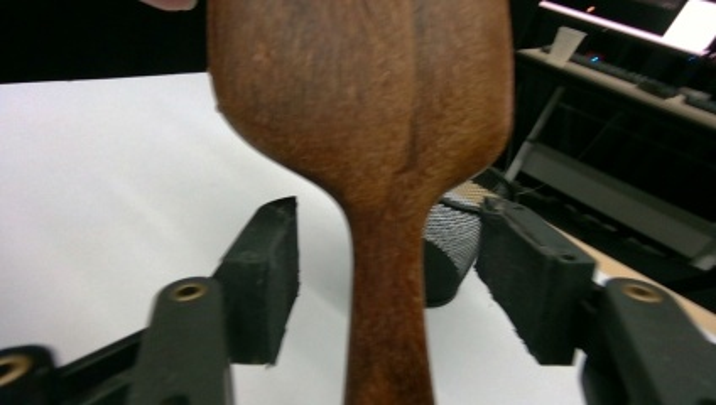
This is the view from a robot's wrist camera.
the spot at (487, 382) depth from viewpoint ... 24 cm
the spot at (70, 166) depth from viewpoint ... 31 cm
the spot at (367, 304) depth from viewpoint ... 7 cm
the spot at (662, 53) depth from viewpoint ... 141 cm
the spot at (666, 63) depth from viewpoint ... 142 cm
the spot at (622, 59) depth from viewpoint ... 149 cm
